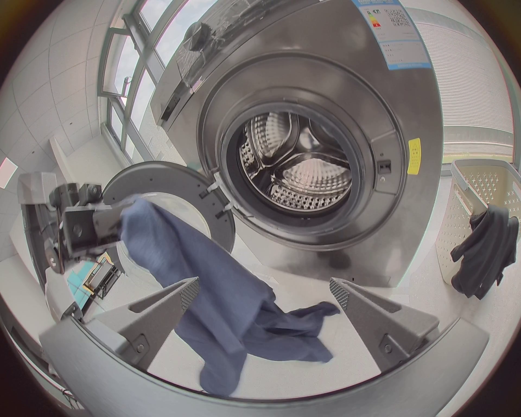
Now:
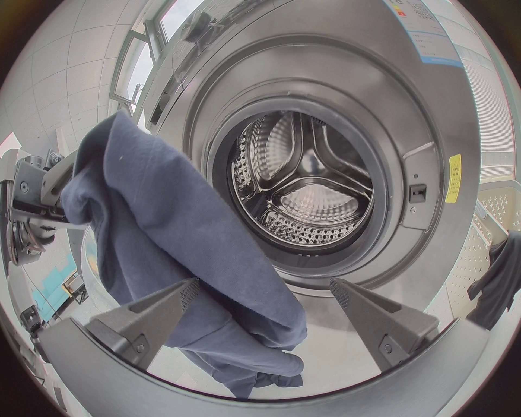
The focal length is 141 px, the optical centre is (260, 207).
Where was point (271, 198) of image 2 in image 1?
[274, 173]
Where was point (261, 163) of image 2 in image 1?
[262, 142]
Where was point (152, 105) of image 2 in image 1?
[161, 105]
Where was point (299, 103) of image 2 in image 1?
[292, 106]
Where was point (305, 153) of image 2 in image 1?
[301, 131]
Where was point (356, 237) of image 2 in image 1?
[344, 201]
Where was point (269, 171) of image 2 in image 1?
[270, 148]
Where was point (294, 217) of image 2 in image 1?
[295, 188]
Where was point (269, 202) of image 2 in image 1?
[273, 176]
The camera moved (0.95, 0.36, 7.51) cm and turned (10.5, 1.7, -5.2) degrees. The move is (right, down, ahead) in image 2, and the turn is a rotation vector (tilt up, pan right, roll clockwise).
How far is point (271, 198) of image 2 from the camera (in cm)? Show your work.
In image 1: (274, 173)
Lens distortion: small
With the camera's turn undone = (274, 173) rotated by (-10.5, -1.7, 5.2) degrees = (271, 201)
Disparity in y = 201 - 198 = 3 px, too small to triangulate
Estimated depth ≈ 59.3 cm
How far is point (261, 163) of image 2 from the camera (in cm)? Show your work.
In image 1: (262, 142)
Lens distortion: small
With the camera's turn undone = (262, 142) rotated by (-10.5, -1.7, 5.2) degrees = (262, 171)
Disparity in y = 171 - 163 = 8 px, too small to triangulate
Estimated depth ≈ 54.2 cm
